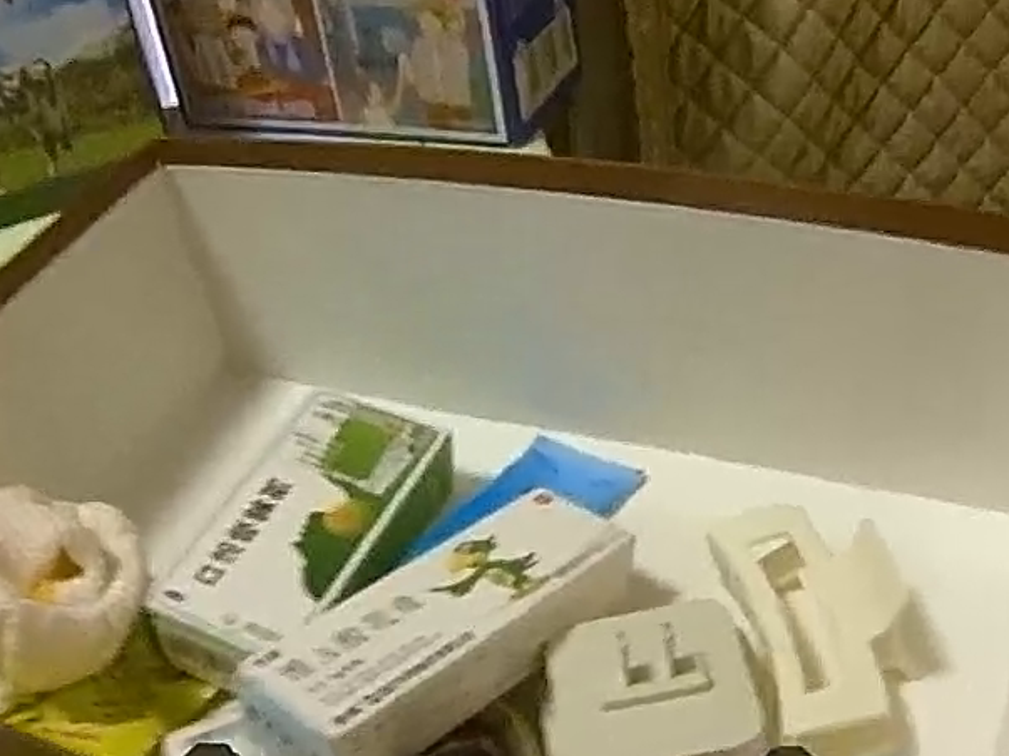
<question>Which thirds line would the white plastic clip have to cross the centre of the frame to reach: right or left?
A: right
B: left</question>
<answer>B</answer>
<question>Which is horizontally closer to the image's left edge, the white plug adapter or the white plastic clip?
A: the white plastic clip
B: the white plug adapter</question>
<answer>B</answer>
